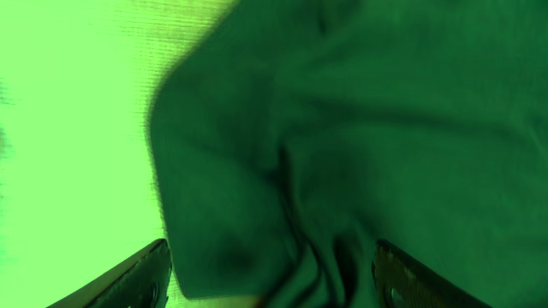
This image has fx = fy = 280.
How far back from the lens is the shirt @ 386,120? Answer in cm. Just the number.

18.3

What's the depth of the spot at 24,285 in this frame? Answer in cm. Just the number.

12.6

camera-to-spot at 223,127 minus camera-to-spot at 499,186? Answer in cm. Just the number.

-5.5

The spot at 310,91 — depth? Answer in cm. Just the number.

16.6

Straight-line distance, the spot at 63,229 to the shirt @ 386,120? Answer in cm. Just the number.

19.1

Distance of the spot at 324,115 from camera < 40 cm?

Yes

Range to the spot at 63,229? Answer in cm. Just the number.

13.1

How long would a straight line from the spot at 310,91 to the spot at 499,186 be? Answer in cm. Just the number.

16.7

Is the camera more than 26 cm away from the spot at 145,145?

No

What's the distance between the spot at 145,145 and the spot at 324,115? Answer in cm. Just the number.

10.3

